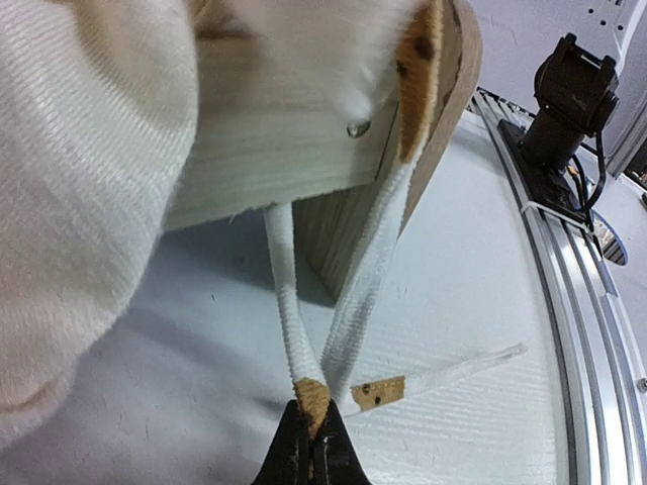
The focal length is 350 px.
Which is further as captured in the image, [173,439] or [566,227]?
[566,227]

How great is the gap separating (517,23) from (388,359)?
0.516m

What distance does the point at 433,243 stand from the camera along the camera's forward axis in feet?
0.742

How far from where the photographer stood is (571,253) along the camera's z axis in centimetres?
24.4

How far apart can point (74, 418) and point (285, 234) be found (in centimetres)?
11.5

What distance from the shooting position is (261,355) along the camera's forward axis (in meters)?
0.147

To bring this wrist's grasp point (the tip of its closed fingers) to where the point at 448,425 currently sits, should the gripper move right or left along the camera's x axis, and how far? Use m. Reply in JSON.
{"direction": "right", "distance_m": 0.064}

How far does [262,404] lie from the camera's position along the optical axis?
13.1cm

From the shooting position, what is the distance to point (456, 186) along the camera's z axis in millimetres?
288

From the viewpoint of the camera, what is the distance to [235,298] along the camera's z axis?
0.164 m

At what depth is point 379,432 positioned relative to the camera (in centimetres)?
13.1

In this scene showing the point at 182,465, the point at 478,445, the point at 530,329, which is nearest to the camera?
the point at 182,465

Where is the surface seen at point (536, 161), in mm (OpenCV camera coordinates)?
(249, -86, 328)

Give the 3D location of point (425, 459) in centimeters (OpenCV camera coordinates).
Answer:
(4.8, 9.7, 12.5)

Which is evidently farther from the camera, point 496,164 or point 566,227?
point 496,164

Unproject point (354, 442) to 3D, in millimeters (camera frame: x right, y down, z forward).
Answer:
(16, 86, 127)

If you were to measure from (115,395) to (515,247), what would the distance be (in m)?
0.283

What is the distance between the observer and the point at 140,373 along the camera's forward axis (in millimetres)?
126

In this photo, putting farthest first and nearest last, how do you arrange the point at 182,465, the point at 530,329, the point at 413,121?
the point at 530,329 > the point at 182,465 > the point at 413,121

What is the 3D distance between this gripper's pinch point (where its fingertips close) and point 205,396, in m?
0.057

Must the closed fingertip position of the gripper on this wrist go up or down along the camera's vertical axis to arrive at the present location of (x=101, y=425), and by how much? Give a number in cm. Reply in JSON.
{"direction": "down", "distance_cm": 2.3}

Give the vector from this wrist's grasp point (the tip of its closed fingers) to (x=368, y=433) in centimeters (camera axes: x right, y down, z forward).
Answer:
(2.4, 3.1, 3.7)

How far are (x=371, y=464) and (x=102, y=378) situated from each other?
118mm

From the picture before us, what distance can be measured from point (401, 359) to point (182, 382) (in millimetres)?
103

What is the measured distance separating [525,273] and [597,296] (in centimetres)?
7.5

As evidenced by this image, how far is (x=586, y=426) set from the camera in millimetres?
133

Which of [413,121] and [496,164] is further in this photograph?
[496,164]
